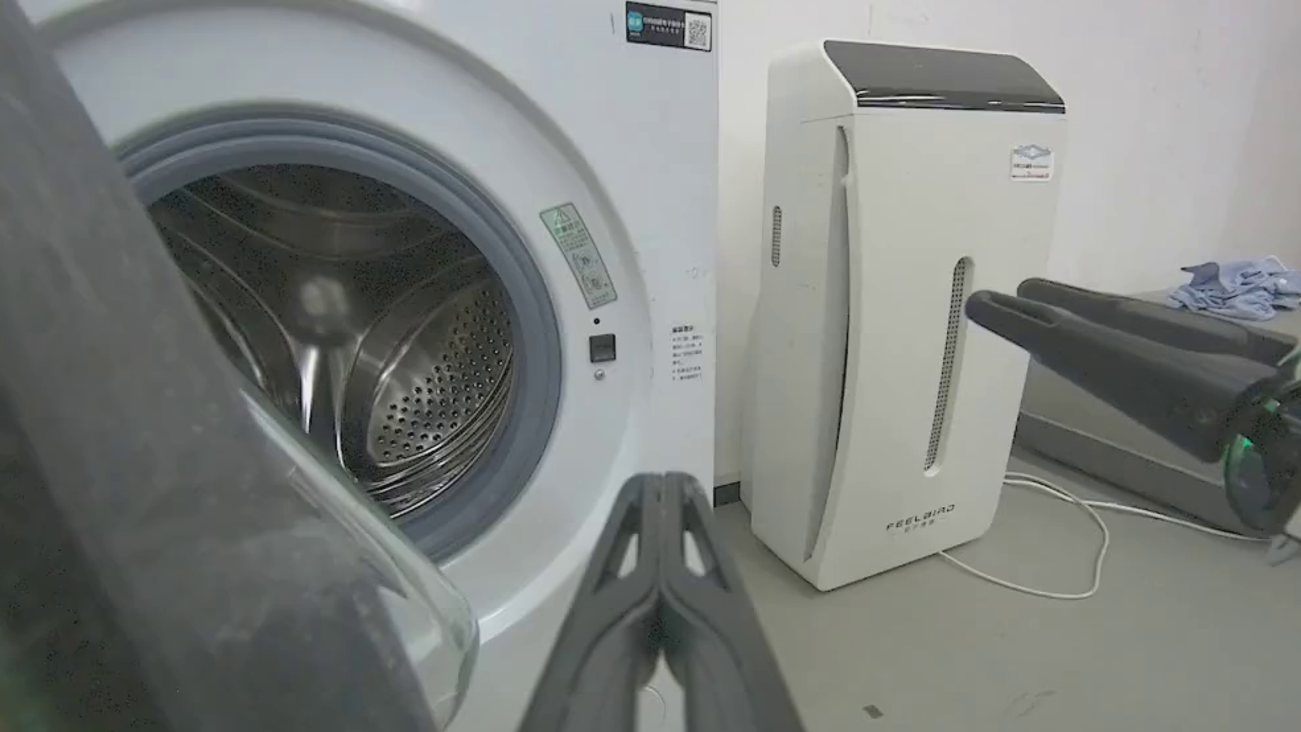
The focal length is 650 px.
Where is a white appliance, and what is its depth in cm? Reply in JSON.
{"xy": [912, 171], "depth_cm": 75.3}
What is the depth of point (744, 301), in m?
1.12
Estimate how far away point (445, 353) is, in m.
0.78
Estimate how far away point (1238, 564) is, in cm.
104.9
